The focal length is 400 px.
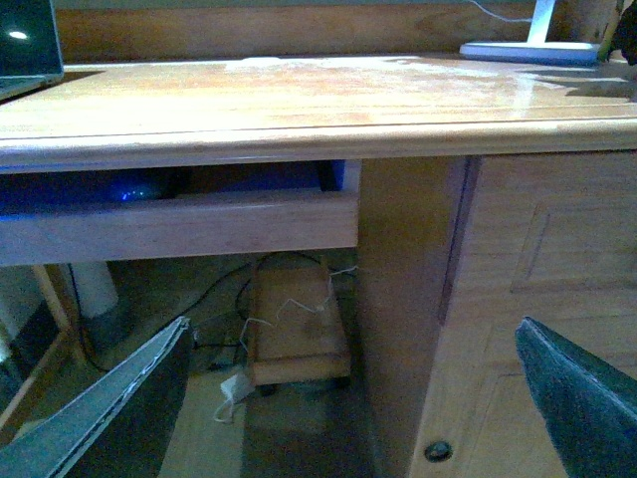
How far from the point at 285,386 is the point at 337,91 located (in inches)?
29.86

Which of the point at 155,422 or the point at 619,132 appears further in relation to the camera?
the point at 619,132

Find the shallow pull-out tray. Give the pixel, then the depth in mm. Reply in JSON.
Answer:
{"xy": [180, 227], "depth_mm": 324}

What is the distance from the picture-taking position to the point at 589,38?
26.10 inches

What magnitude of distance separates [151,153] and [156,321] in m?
1.01

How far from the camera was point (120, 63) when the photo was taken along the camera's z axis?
2.267 ft

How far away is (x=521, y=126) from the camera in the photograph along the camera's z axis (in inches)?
12.22

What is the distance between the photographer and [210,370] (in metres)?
1.03

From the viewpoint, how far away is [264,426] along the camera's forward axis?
35.23 inches

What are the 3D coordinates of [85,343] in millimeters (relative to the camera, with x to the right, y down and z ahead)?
(-625, 266, 1051)

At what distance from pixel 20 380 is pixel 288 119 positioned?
971 millimetres

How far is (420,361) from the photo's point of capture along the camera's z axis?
0.52m

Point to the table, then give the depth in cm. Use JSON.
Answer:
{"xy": [300, 100], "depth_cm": 39.7}

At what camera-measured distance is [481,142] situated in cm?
31.1

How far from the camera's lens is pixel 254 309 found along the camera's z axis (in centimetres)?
107.9

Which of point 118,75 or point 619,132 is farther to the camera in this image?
point 118,75

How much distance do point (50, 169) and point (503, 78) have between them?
51.0cm

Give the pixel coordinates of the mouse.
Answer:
(132, 188)

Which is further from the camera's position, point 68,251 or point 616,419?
point 68,251

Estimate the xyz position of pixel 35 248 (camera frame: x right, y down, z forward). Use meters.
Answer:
(-0.232, 0.004, 0.321)
